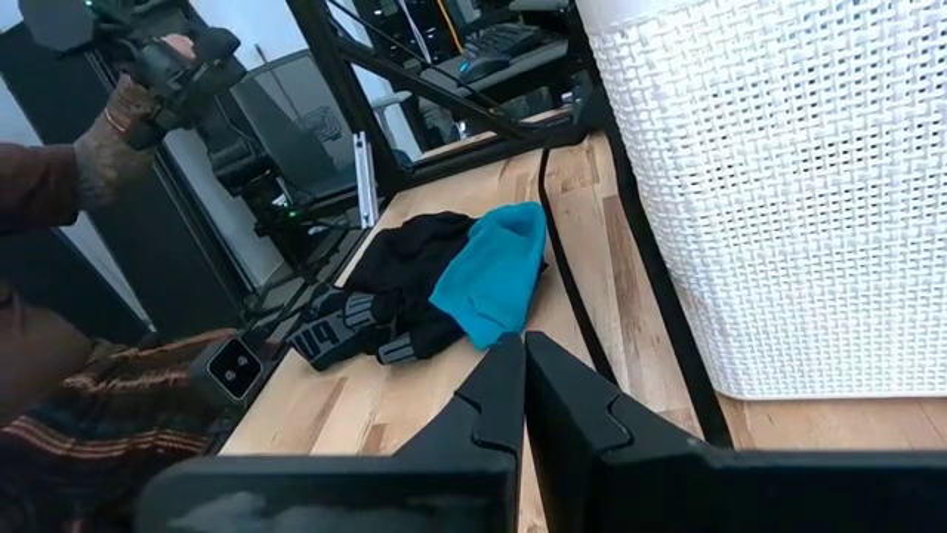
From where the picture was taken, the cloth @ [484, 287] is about 14.9 inches away.
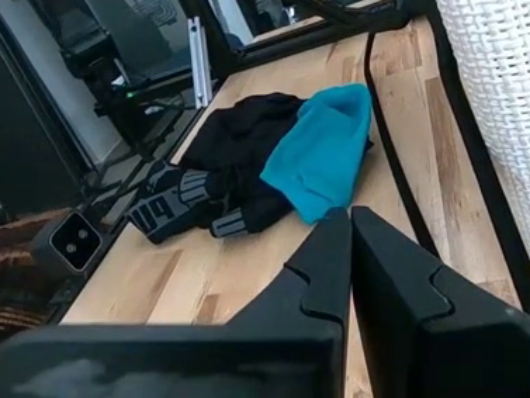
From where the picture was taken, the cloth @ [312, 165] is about 14.9 inches away.
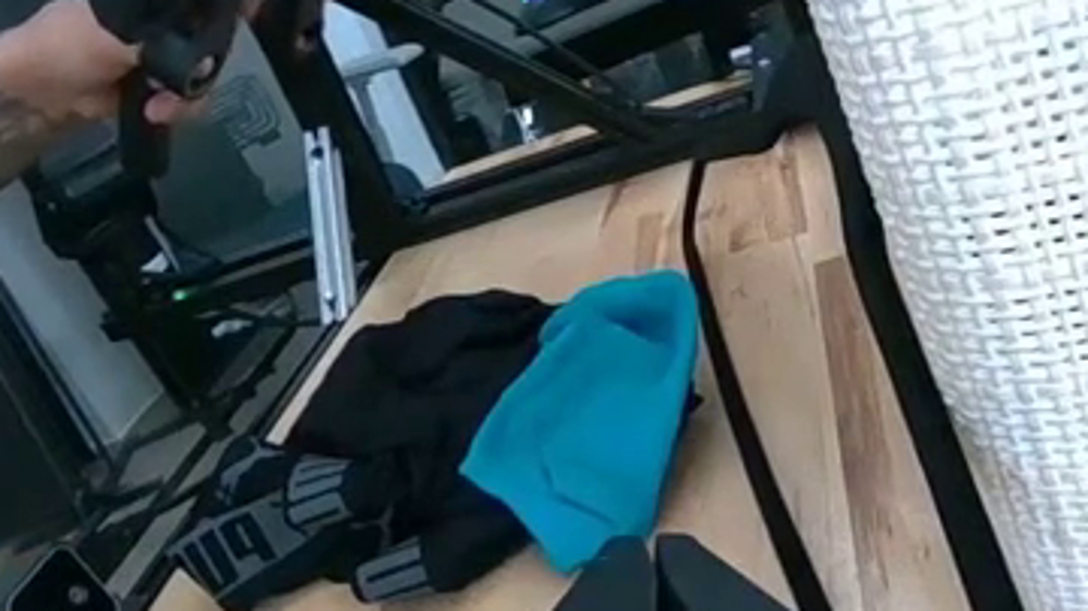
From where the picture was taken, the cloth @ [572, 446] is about 14.9 inches away.
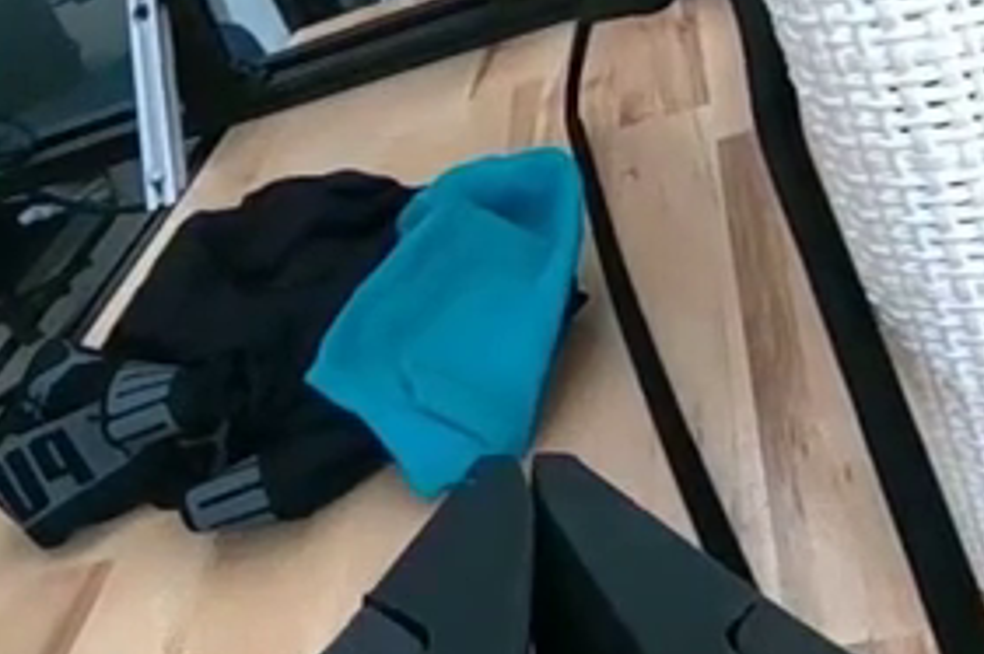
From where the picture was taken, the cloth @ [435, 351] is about 14.9 inches away.
